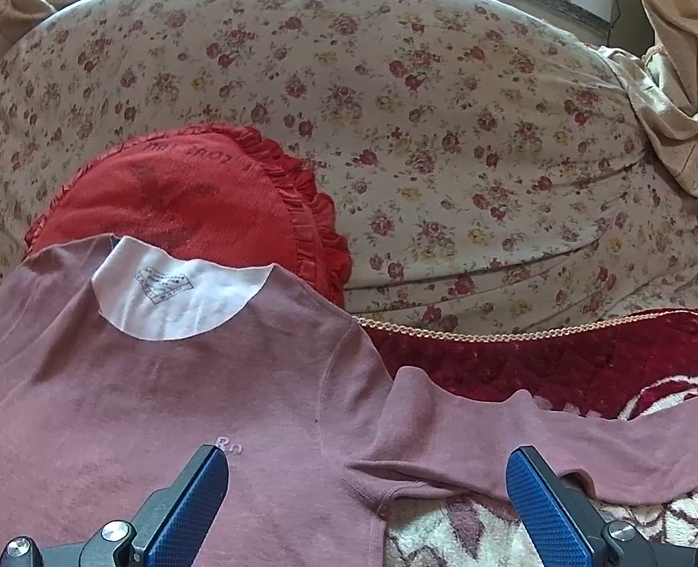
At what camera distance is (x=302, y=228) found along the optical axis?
376 mm

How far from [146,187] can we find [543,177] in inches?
20.36

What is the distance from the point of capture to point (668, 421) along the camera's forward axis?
25.5cm

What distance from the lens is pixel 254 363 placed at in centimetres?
28.4

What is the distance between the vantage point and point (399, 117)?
485 millimetres

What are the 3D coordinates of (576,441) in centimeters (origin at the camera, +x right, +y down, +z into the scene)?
(19.9, 13.0, 27.2)

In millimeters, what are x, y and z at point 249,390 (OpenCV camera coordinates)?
(-74, 77, 270)

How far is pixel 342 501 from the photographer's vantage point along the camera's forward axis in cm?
19.9

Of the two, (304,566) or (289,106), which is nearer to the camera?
(304,566)

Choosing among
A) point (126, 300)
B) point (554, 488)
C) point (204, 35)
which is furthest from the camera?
point (204, 35)

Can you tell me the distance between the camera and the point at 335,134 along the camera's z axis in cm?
48.8

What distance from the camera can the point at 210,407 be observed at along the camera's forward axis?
25.3 cm

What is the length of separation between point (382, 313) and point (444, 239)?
0.12 metres

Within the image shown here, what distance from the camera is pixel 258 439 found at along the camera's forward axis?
0.786 feet

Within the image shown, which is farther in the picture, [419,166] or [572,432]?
[419,166]

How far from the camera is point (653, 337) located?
0.34 meters

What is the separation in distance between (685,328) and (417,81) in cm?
45.9

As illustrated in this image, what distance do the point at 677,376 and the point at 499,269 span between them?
9.97 inches

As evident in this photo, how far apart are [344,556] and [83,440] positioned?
0.19 metres

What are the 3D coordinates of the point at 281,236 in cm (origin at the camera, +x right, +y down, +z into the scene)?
(-6.4, -4.5, 36.2)

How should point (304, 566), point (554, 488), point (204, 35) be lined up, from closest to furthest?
point (554, 488) → point (304, 566) → point (204, 35)

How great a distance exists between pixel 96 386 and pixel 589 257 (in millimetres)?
583

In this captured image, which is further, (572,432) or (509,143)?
(509,143)
